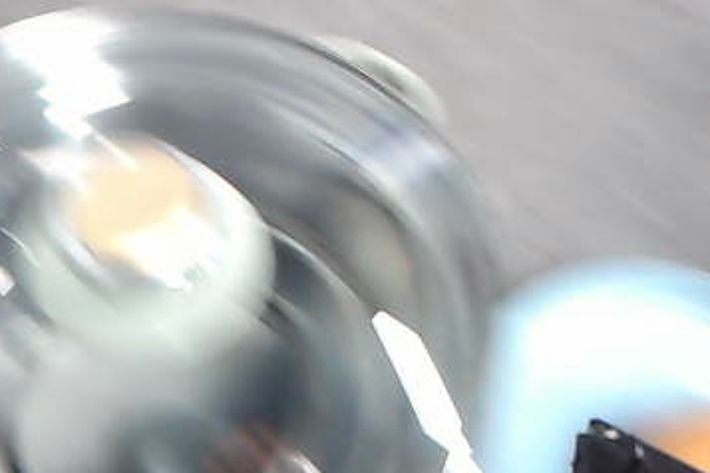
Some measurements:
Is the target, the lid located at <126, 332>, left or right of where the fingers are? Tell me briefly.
Measured against the claw, the lid located at <126, 332> lies left.

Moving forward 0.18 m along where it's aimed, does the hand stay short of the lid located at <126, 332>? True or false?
false

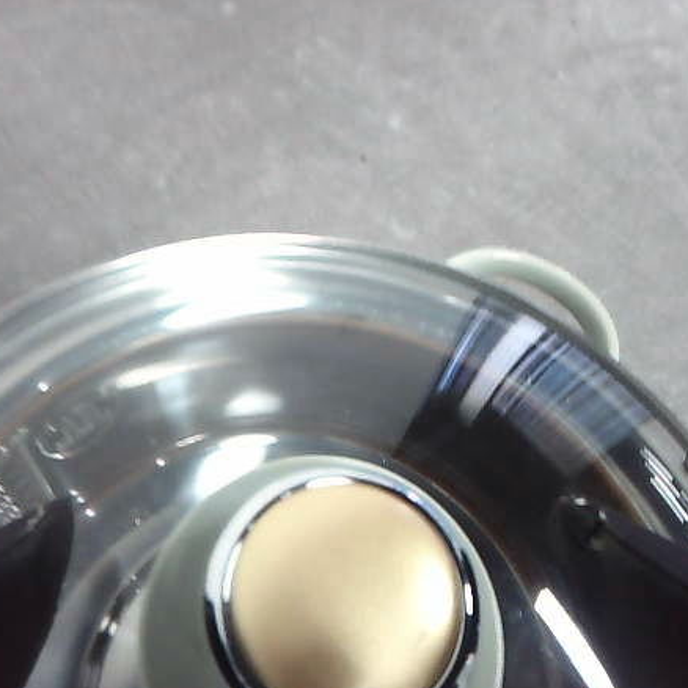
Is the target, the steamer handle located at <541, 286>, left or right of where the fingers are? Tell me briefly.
Measured against the claw, the steamer handle located at <541, 286> lies right.

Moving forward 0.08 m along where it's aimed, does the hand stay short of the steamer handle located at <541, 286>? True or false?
true

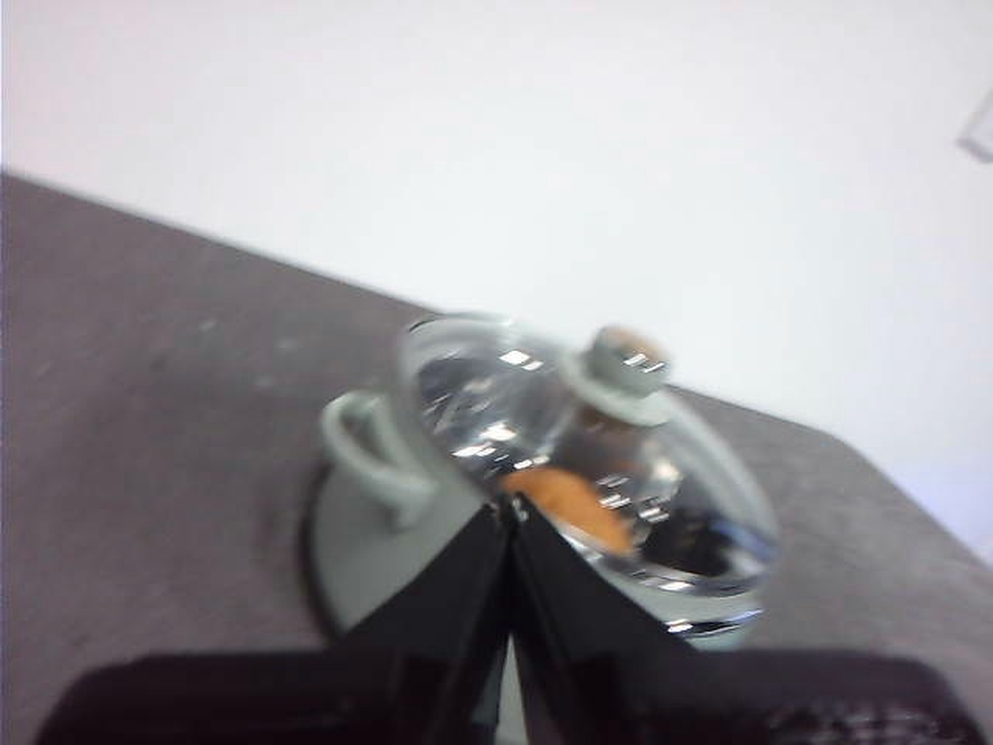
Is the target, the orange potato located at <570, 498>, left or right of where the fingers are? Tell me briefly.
Measured against the claw, the orange potato located at <570, 498> lies right.

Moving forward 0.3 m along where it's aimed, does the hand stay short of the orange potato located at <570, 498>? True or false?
false

